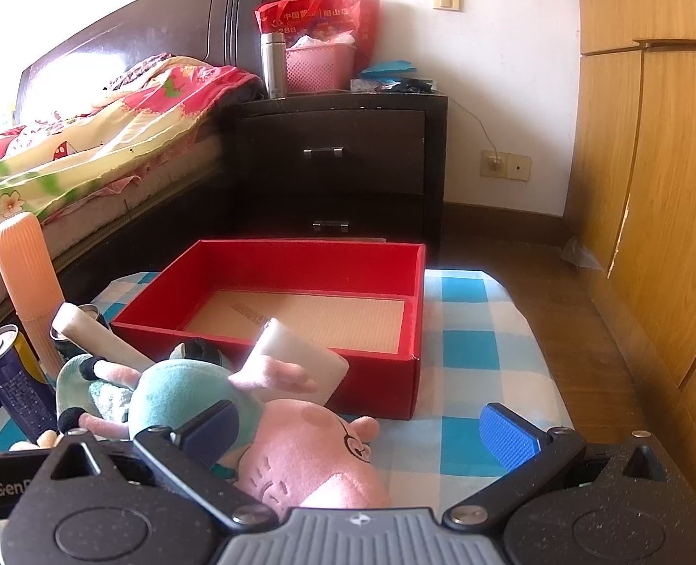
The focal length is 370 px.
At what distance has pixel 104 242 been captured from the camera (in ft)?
1.709

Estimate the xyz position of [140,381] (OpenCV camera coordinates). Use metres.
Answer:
(-0.107, 0.048, 0.163)

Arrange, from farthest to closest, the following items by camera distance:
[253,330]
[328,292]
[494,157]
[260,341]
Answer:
[494,157] → [328,292] → [253,330] → [260,341]

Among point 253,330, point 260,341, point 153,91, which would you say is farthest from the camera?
point 153,91

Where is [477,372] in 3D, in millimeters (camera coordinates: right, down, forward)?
(116, 79, 313)

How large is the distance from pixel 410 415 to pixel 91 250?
541mm

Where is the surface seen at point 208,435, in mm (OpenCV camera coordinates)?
(-42, 45, 98)

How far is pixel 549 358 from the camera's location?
68.3 cm

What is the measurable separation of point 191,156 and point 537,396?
79.6 centimetres

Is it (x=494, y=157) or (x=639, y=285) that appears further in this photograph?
(x=494, y=157)

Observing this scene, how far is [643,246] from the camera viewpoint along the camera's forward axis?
588 millimetres

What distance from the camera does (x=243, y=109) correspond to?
0.796 metres

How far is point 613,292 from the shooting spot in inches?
28.33

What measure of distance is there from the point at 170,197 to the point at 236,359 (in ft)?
1.858

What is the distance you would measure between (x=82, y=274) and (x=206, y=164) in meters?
0.442

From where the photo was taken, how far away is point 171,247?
70.1 centimetres

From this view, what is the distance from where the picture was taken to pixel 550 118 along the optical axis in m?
0.967

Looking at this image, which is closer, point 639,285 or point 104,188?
point 104,188

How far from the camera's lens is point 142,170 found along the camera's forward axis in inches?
23.31

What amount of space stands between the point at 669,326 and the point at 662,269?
11.2 cm

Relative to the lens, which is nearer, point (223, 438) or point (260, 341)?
point (223, 438)

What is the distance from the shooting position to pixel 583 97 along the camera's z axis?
85.4 centimetres

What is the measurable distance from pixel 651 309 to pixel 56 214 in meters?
1.037
